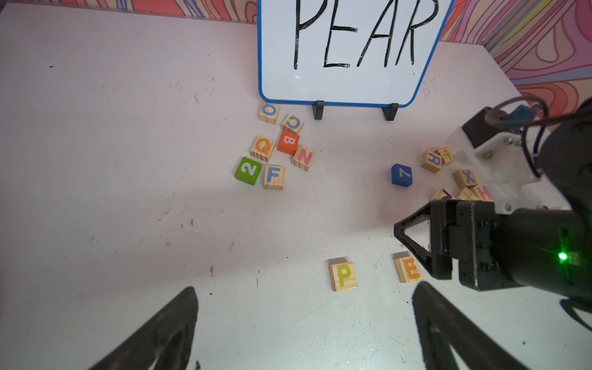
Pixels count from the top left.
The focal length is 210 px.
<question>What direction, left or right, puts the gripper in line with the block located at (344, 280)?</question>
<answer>right</answer>
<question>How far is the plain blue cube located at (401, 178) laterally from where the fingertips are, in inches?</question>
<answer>right 6.9 inches</answer>
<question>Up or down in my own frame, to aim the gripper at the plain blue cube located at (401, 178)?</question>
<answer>down</answer>
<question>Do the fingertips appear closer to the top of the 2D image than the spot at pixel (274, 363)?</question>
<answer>yes</answer>
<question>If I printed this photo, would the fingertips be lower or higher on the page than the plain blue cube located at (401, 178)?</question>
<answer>lower</answer>
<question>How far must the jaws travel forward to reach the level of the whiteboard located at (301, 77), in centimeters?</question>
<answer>31.6 centimeters</answer>
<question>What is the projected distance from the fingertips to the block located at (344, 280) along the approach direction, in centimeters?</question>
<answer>11.9 centimeters</answer>
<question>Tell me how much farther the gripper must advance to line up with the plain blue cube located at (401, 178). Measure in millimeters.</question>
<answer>249 millimeters</answer>
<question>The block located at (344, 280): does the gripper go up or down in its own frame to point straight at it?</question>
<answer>down</answer>
